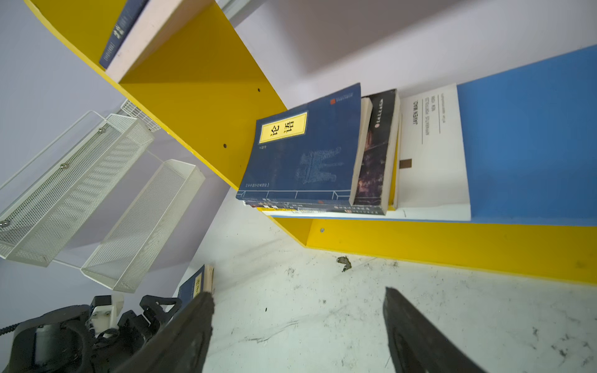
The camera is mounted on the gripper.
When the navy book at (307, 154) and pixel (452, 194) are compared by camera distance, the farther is the navy book at (307, 154).
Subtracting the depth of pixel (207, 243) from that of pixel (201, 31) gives -39.2 centimeters.
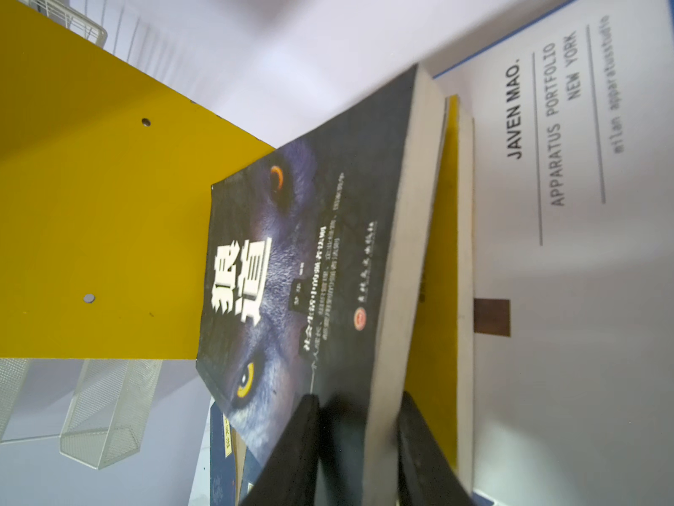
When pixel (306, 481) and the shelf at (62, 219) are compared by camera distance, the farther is the shelf at (62, 219).
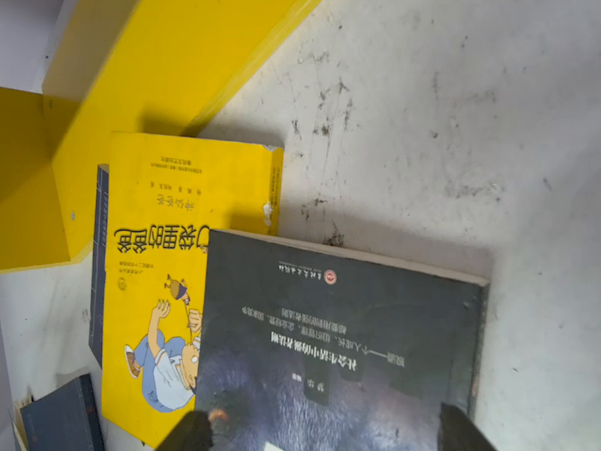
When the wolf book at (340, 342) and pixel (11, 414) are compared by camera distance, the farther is pixel (11, 414).
